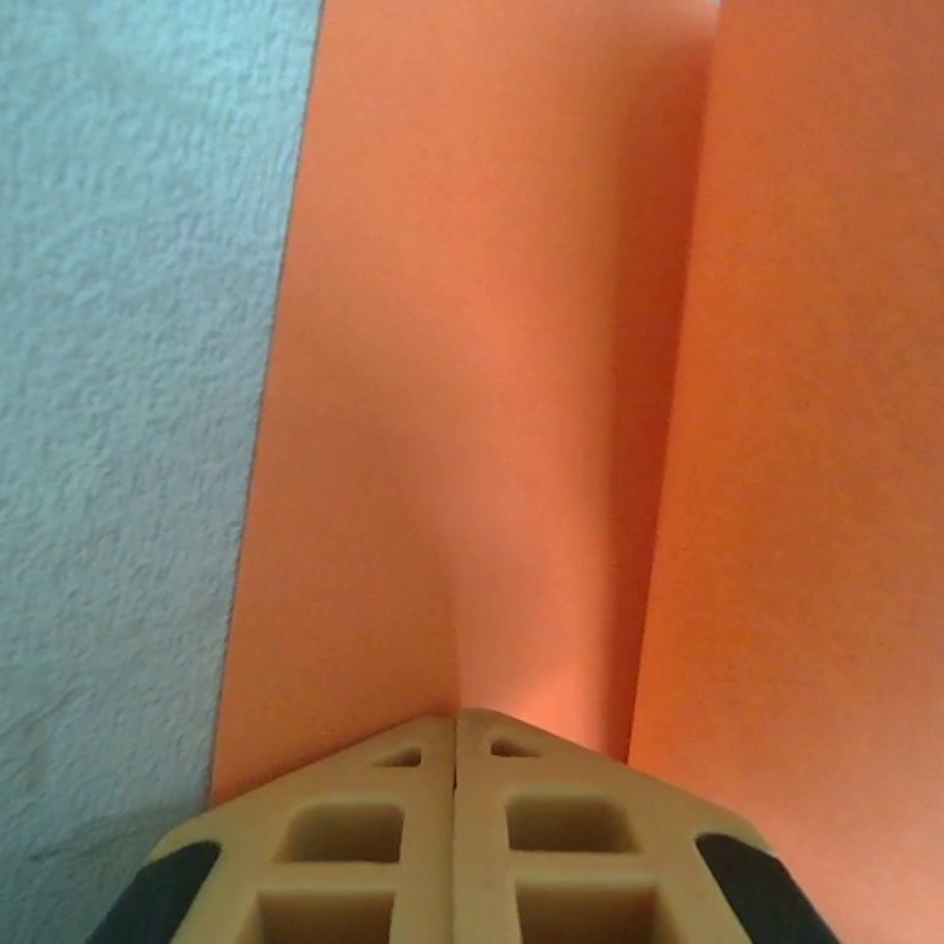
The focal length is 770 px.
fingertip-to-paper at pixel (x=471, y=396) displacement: right 2 mm, up 43 mm, forward 7 mm
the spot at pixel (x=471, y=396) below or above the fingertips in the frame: above
